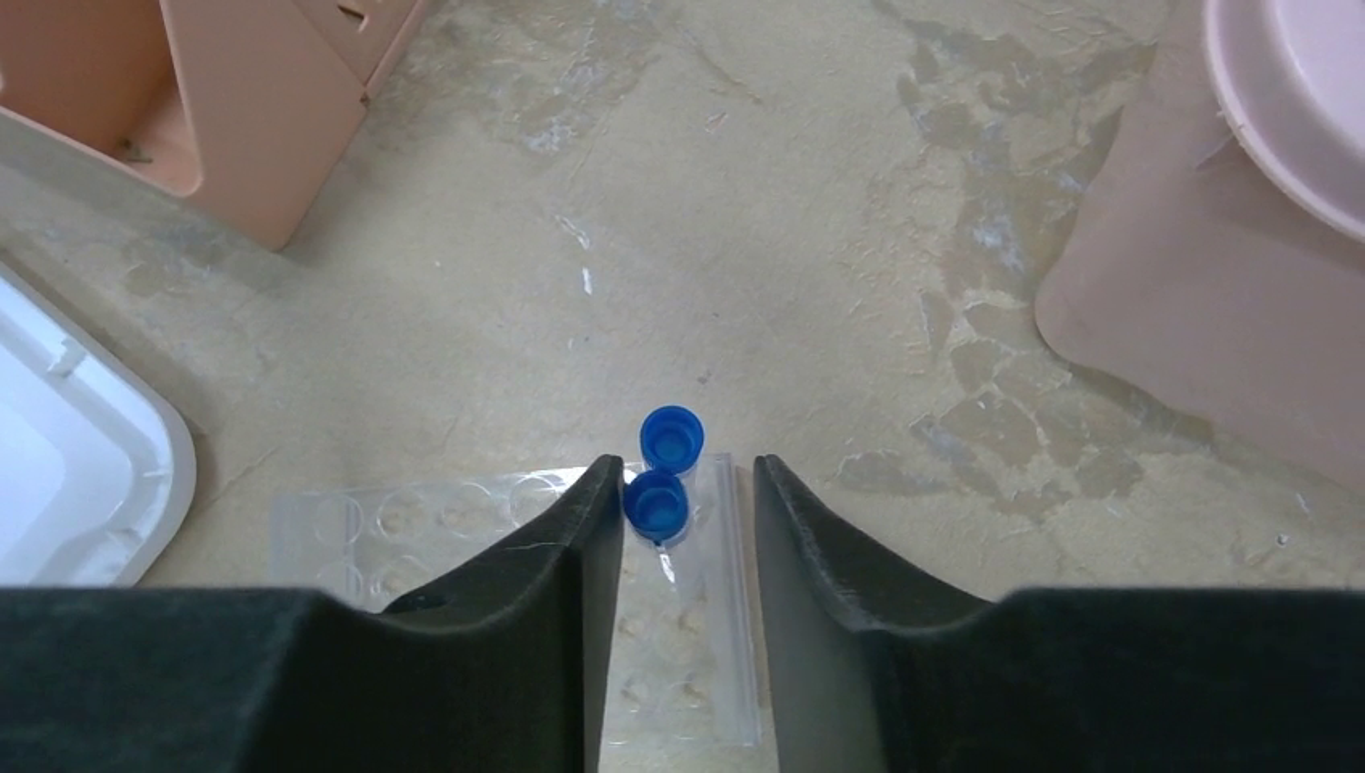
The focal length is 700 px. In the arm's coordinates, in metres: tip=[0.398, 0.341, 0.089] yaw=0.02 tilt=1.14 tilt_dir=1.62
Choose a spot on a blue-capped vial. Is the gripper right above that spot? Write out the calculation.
Blue-capped vial: at (670, 430)
Spot straight below the gripper: (688, 469)
Gap right in the image ~ -0.003 m
Gap up in the image ~ 0.005 m
Image right, in the arm's axes = (cos(yaw), sin(yaw)) = (cos(0.02), sin(0.02)) = (1.000, 0.020)
Image up, in the arm's axes = (-sin(yaw), cos(yaw)) = (-0.020, 1.000)
Move = gap right * image right + gap up * image up = -0.003 * (1.000, 0.020) + 0.005 * (-0.020, 1.000) = (-0.003, 0.005) m
Target = tip + move = (0.398, 0.341) + (-0.003, 0.005) = (0.395, 0.346) m
Length of the move = sqrt((-0.003)**2 + 0.005**2) = 0.006 m
Lined up (within 0.02 m)? 0.006 < 0.02, so yes
